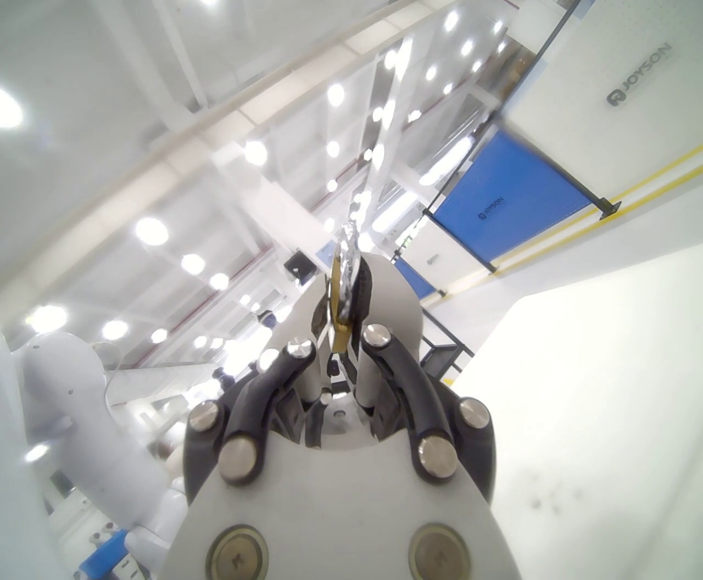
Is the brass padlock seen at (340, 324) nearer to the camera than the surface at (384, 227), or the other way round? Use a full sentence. Of the surface at (384, 227) and the brass padlock seen at (340, 324), nearest the camera position is the brass padlock seen at (340, 324).
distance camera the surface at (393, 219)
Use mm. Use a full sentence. The camera is separated from the surface at (393, 219) by 5869 millimeters.
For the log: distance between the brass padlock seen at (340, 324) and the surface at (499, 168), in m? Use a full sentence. The brass padlock seen at (340, 324) and the surface at (499, 168) are 2.629 meters apart.
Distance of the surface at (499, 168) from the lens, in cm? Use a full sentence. The surface at (499, 168) has a depth from the camera of 223.4 centimeters.
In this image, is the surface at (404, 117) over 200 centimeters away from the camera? Yes.
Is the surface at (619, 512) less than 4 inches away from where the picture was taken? No.
